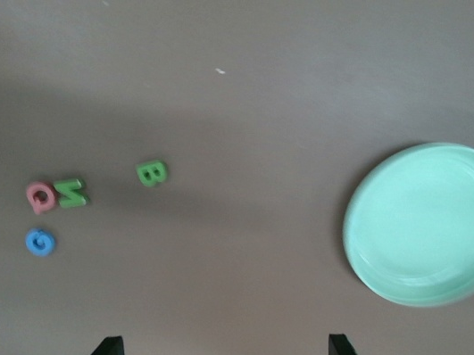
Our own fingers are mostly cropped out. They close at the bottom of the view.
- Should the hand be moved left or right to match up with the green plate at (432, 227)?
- right
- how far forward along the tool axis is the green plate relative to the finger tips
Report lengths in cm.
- 25 cm
